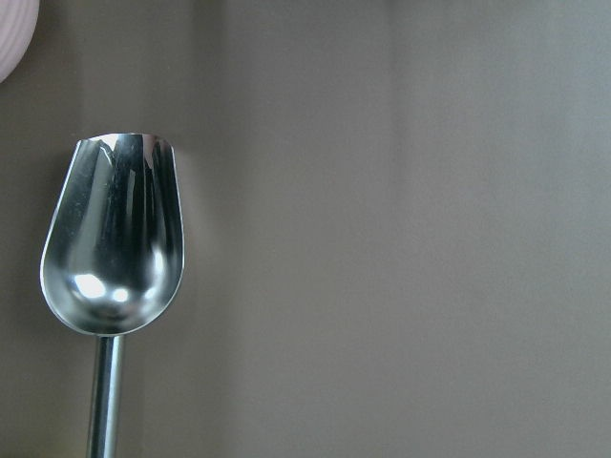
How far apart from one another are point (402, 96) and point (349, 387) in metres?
0.230

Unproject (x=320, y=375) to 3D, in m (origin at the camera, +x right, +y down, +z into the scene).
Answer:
(0.011, 0.116, 0.347)

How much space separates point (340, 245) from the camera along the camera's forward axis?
0.344 meters

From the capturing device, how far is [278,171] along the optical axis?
34.1 centimetres

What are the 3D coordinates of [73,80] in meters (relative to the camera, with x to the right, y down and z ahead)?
(-0.178, -0.113, 0.338)

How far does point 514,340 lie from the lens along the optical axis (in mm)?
347

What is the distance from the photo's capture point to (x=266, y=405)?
34.7 cm

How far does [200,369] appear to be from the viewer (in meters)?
0.346

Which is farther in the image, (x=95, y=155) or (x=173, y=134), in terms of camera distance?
(x=173, y=134)

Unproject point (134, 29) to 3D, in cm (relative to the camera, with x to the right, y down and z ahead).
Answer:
(-13.2, -15.2, 33.7)

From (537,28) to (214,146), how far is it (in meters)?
0.265

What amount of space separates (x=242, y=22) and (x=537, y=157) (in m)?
0.250

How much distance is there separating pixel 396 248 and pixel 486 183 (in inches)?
3.38

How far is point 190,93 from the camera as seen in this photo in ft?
1.111

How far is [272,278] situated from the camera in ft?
1.129

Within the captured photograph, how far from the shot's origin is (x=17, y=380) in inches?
13.57

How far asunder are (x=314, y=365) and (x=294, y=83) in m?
0.220

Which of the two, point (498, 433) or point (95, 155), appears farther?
point (498, 433)

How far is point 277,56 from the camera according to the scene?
33.8cm

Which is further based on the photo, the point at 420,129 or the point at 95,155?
the point at 420,129

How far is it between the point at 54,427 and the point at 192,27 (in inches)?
13.00
